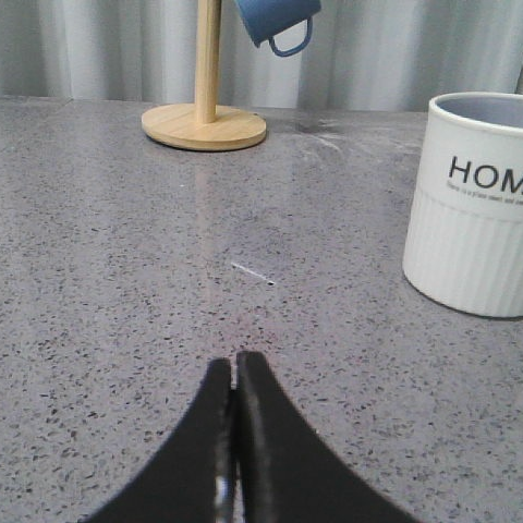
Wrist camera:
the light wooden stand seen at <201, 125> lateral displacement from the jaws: left: 1.3 inches
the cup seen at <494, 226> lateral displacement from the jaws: right: 4.7 inches
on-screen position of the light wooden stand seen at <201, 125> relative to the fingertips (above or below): above
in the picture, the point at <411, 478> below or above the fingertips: below
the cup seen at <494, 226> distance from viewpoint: 9.9 inches
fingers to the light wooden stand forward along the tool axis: 17.3 inches
